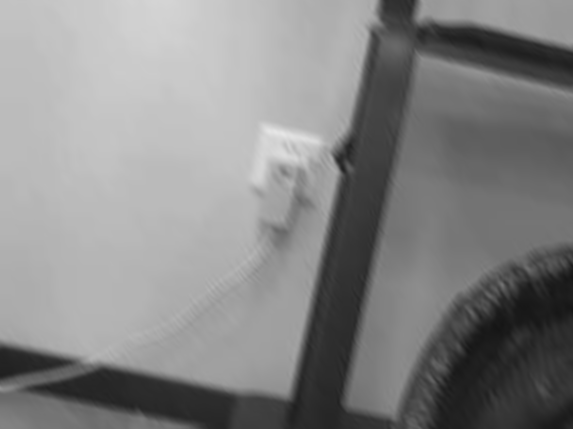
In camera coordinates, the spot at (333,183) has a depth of 106.5 centimetres.
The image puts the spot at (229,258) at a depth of 109.5 centimetres.
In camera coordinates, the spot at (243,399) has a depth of 104.3 centimetres.
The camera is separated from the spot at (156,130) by 107.3 centimetres.
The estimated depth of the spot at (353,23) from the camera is 103.0 centimetres.
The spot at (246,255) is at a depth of 109.2 centimetres.
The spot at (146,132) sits 107.5 centimetres from the camera.
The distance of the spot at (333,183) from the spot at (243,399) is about 30.9 centimetres.
